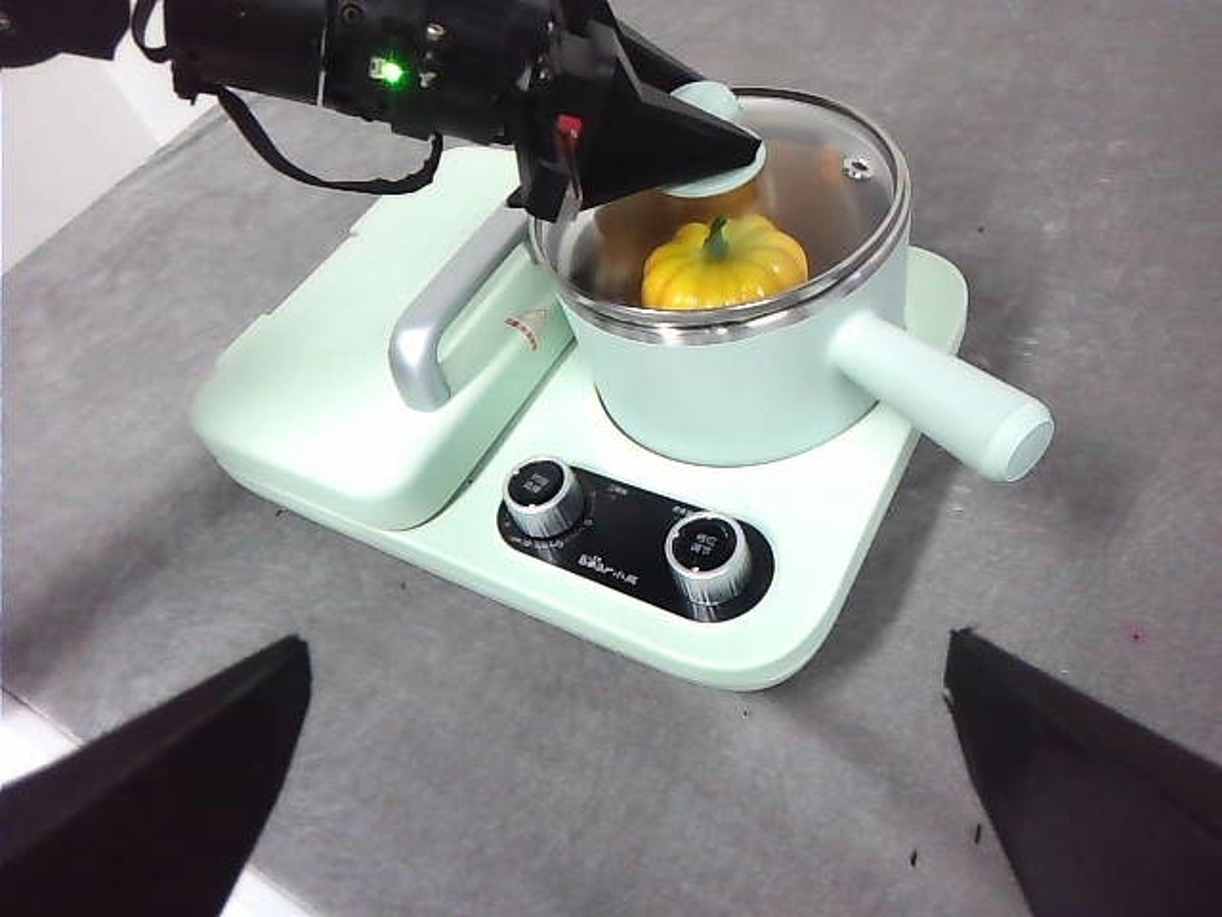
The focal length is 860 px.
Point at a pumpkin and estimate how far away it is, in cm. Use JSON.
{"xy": [726, 264], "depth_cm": 39.8}
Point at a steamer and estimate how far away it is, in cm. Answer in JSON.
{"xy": [726, 392], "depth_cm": 34.8}
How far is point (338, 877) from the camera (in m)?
0.371
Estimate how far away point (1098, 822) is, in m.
0.088
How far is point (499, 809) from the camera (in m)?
0.373
